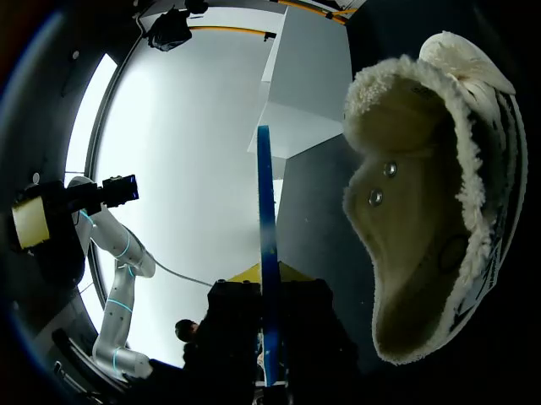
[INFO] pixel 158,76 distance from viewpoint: 3.8 feet
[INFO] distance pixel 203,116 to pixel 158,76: 2.4 feet
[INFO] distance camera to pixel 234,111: 4.4 feet
